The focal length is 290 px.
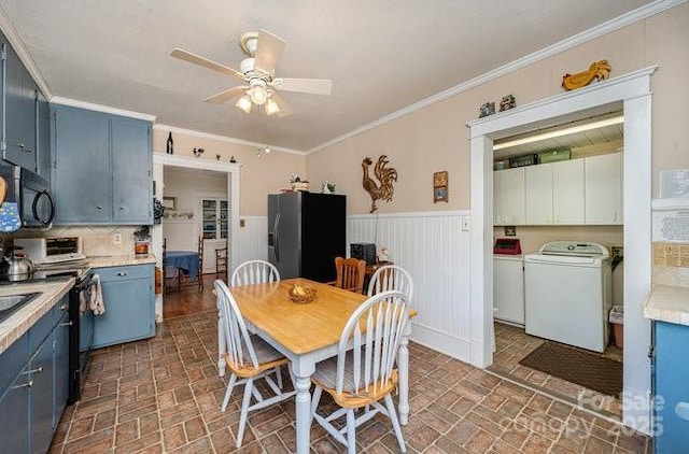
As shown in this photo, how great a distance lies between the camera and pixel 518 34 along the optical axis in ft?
6.34

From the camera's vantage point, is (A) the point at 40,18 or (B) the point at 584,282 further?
(B) the point at 584,282

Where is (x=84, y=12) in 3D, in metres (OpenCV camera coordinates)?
(-1.55, -1.28, 1.71)

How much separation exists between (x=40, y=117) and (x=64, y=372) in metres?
2.22

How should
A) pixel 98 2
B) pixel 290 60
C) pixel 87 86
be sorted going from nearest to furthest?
pixel 98 2
pixel 290 60
pixel 87 86

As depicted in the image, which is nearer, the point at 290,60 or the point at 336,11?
the point at 336,11

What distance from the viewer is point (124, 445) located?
1.63 meters

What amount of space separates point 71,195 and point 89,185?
0.18 m

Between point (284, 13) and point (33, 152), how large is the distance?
2.44 m

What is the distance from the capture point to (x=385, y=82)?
2561mm

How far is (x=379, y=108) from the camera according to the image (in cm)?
315

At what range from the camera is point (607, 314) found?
2.96 m

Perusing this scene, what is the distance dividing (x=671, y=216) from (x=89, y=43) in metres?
3.86

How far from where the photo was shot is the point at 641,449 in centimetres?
160

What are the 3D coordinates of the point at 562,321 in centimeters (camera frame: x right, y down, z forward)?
(228, 99, 301)

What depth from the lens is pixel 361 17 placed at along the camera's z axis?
5.74 feet

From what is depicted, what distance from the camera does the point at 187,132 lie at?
12.6ft

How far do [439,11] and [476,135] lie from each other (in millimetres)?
1115

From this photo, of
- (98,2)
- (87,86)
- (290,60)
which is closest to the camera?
(98,2)

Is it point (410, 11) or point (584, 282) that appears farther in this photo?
point (584, 282)

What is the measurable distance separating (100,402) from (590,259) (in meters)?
4.32

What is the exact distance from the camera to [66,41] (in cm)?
198

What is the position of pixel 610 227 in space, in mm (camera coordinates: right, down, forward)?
(3083, 6, 3326)
